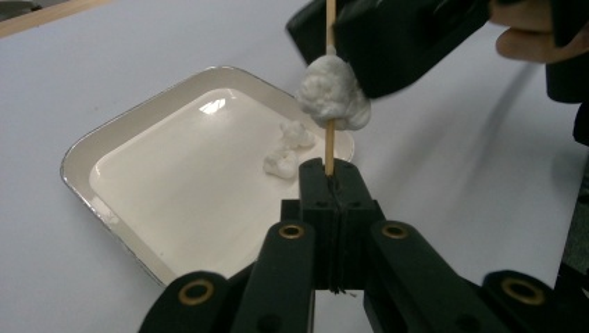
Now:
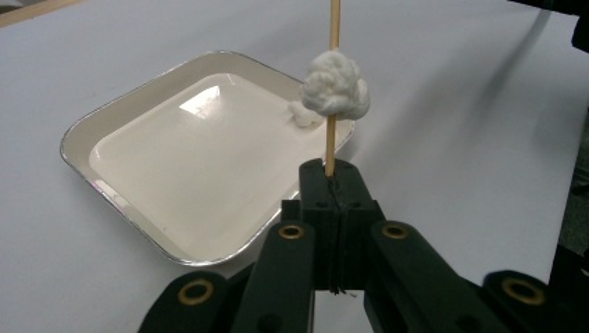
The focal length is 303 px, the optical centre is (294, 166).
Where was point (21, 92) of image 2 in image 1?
[24, 105]
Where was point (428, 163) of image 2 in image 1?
[429, 187]
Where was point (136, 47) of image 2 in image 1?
[139, 59]
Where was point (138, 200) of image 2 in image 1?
[136, 222]
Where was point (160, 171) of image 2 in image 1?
[159, 191]
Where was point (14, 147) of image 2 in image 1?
[16, 164]
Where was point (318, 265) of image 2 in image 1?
on the gripper
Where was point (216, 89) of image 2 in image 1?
[217, 103]
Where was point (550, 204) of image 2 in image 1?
[554, 234]
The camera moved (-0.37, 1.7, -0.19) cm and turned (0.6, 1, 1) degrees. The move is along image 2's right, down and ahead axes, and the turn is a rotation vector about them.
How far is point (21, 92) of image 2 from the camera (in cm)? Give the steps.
Same point in image 1: (24, 105)
Lens distortion: small
With the camera's turn undone = (24, 105) rotated by (-0.6, -1, -1) degrees = (14, 112)
Parallax in y = 112 - 92 = 20 px
Pixels from centre = 112 - 166 = -54 px
Depth = (focal length * move down - pixels from centre * move ahead) / parallax = (303 * 1.7 - (-54) * (-0.19)) / 20 = (515.1 - 10.26) / 20 = 504.84 / 20 = 25.2 cm
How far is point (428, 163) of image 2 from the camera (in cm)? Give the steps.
Same point in image 1: (429, 187)
Lens distortion: small
With the camera's turn undone = (429, 187) rotated by (-0.6, -1, -1) degrees = (423, 188)
Parallax in y = 188 - 163 = 25 px
Pixels from centre = 188 - 166 = 22 px
Depth = (focal length * move down - pixels from centre * move ahead) / parallax = (303 * 1.7 - 22 * (-0.19)) / 25 = (515.1 - (-4.18)) / 25 = 519.28 / 25 = 20.8 cm
